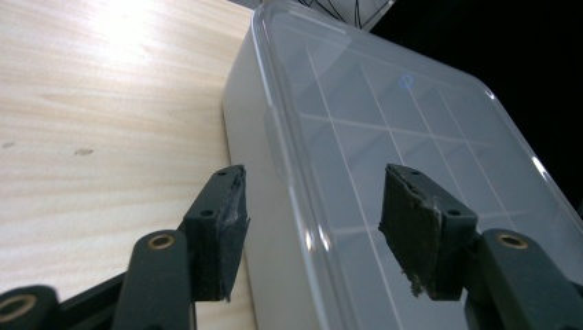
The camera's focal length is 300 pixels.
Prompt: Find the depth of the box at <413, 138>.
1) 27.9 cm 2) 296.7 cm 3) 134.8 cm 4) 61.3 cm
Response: 1

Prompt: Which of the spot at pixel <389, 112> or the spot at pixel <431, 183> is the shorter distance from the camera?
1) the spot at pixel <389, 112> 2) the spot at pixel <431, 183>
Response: 2

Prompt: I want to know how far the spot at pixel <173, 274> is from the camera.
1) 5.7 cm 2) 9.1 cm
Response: 1

